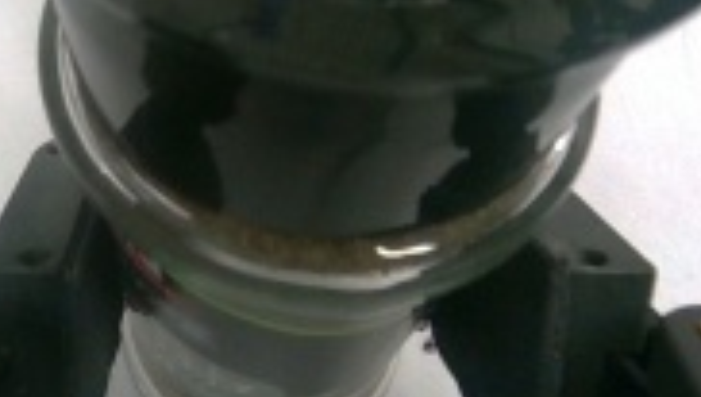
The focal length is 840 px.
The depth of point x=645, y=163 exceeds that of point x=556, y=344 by 3.3 inches.
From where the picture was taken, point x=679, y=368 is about 2.6 inches away.
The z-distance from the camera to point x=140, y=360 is 4.3 inches.
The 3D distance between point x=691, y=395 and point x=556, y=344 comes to 0.5 inches.
